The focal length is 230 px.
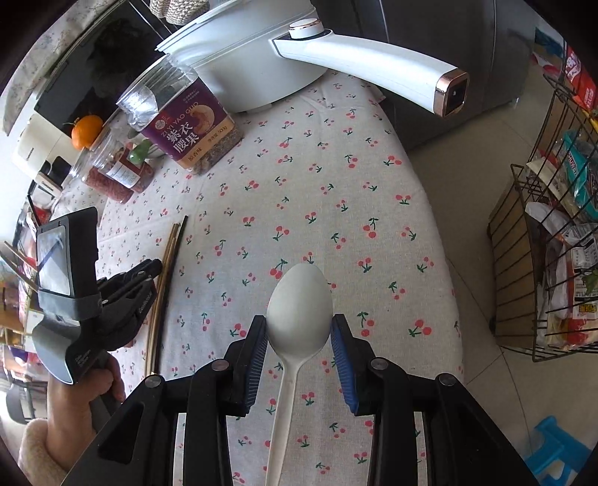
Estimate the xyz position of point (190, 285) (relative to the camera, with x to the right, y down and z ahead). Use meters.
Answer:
(-0.119, 0.024, 0.228)

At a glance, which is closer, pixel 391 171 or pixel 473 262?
pixel 391 171

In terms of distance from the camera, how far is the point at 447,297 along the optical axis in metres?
0.14

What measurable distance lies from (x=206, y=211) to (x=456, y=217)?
0.51 m

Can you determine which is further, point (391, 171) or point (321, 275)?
point (391, 171)

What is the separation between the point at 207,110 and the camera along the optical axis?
21.0 centimetres

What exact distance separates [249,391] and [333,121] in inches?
10.62

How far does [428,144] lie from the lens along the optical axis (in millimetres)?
498

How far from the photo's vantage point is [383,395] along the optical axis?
0.06 metres

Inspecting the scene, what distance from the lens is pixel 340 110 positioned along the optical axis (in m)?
0.23

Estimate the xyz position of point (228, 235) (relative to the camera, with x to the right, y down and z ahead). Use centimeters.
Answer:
(-7.5, -2.9, 22.9)

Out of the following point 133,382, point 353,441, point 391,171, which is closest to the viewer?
point 353,441

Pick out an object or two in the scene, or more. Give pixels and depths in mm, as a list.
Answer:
- spoon [299, 307]: 110 mm

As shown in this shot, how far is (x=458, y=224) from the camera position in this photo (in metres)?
0.43

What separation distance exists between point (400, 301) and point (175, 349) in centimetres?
22.5

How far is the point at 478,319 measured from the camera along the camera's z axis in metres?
0.37

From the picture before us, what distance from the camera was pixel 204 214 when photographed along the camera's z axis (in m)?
0.25

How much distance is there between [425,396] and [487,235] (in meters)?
0.52
